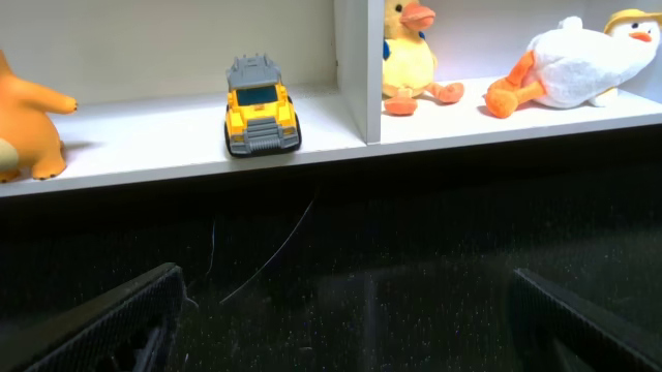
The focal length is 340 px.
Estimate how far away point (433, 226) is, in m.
0.35
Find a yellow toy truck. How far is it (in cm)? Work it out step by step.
Location: (263, 130)
Edge pixels: (227, 109), (291, 99)
Span in pixels = √((291 − 227)² + (109 − 99)²) = 65 px
Real span ≈ 5.3 cm
Depth = focal length × real span ÷ span in pixels = 340 × 5.3 ÷ 65 = 27.7 cm
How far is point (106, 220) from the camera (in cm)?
39.0
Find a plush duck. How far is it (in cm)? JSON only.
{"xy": [410, 60], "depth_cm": 34.6}
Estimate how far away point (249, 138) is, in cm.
26.7
